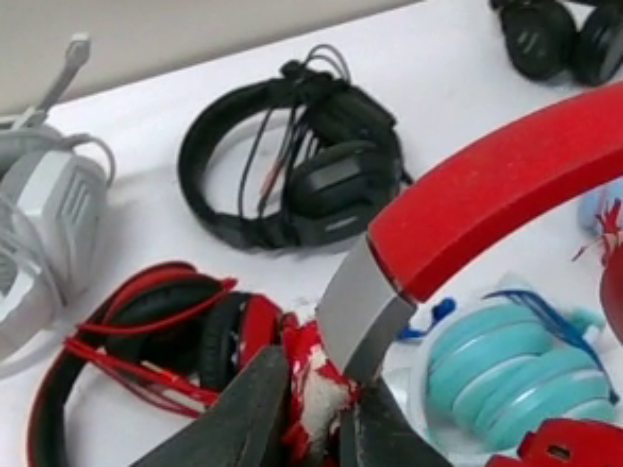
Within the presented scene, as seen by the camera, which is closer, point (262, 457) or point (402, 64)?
point (262, 457)

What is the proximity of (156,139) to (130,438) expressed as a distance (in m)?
0.295

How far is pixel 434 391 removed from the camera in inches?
20.01

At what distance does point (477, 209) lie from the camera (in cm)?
10.8

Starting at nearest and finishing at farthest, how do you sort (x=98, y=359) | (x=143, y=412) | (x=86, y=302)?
(x=98, y=359) → (x=143, y=412) → (x=86, y=302)

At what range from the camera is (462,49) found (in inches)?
32.13

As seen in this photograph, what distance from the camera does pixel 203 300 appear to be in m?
0.527

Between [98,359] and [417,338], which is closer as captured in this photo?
[98,359]

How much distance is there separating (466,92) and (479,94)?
0.012 metres

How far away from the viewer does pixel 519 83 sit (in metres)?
0.778

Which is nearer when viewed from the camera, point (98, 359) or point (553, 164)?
point (553, 164)

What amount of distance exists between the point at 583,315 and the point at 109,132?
0.438 m

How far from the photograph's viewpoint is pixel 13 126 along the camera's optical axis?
0.621 m

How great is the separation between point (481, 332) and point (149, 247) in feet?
0.925

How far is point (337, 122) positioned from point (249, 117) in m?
0.108

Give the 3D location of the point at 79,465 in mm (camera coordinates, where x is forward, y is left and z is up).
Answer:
(536, 149, -150)

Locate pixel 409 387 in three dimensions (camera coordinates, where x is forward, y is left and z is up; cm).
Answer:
(49.8, -5.9, -9.3)

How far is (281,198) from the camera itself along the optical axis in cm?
61.9

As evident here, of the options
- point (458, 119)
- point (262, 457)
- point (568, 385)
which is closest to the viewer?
point (262, 457)

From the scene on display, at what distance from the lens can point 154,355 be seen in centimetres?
52.7

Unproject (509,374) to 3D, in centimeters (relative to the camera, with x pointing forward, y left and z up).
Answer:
(48.6, -11.7, -8.4)

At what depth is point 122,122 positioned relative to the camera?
0.764m

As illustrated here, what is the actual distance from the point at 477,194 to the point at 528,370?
399 mm
